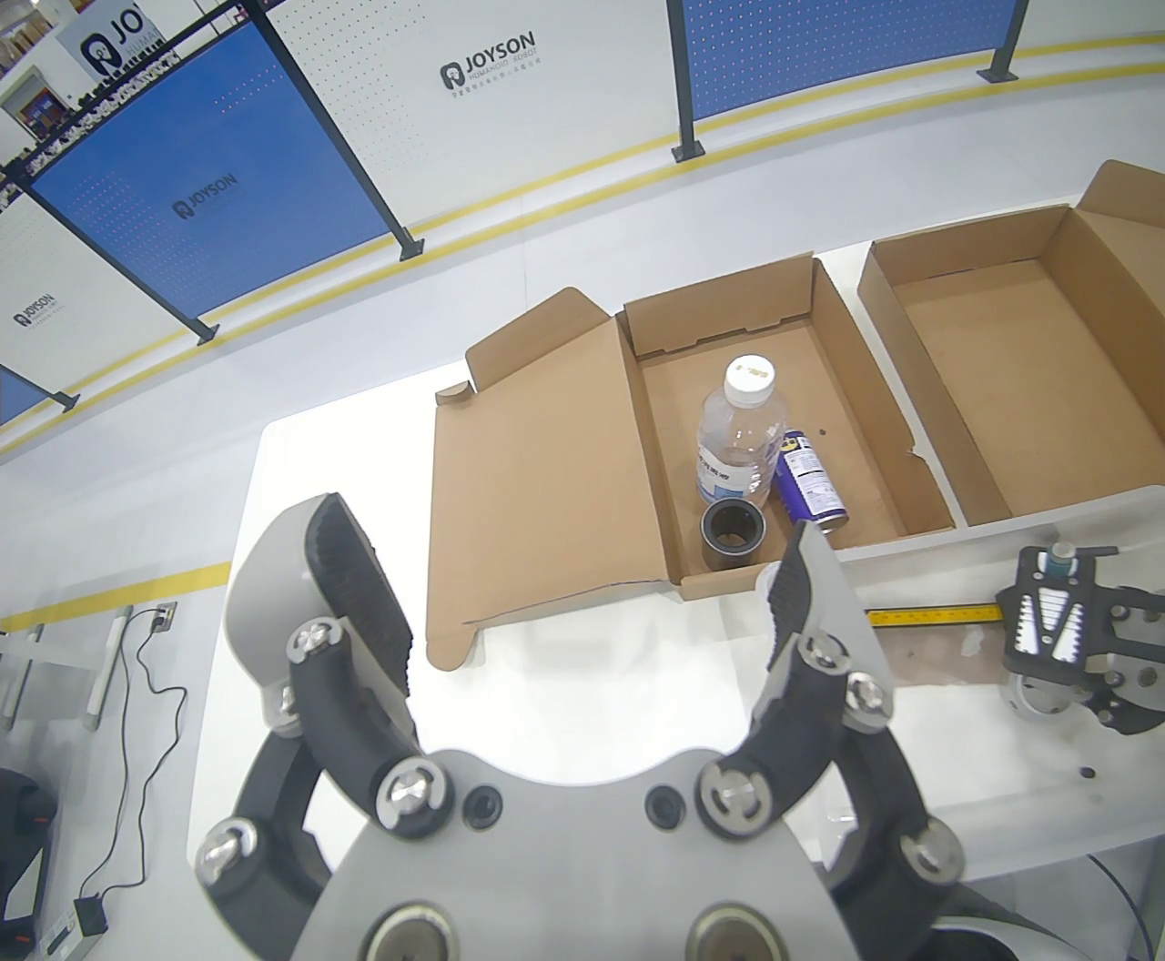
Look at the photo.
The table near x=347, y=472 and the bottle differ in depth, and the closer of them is the bottle.
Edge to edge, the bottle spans 0.06 meters.
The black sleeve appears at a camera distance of 0.37 meters.
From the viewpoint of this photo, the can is 0.37 meters away.
